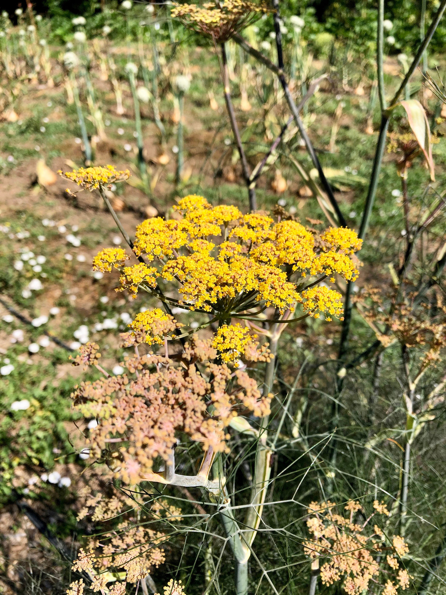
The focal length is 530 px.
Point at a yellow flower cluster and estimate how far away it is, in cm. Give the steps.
Pixel: (238, 260)
Endpoints: (102, 251), (357, 271)
Apparent span = √((357 − 102)² + (271 − 251)²) = 256 px
True span ≈ 10.0 cm
Depth = focal length × true span ÷ apparent span = 530 × 10.0 ÷ 256 = 20.7 cm
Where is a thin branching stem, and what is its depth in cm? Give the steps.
Pixel: (237, 131)
Endpoints: (222, 43), (254, 210)
Apparent span = √((254 − 222)² + (210 − 43)²) = 170 px
True span ≈ 9.6 cm
Depth = focal length × true span ÷ apparent span = 530 × 9.6 ÷ 170 = 29.9 cm
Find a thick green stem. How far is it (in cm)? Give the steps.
Pixel: (261, 454)
Endpoints: (250, 545), (275, 324)
Apparent span = √((275 − 250)² + (545 − 324)²) = 222 px
True span ≈ 10.3 cm
Depth = focal length × true span ÷ apparent span = 530 × 10.3 ÷ 222 = 24.6 cm
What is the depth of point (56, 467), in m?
0.434
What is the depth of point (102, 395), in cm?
18.6
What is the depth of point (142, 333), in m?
0.192
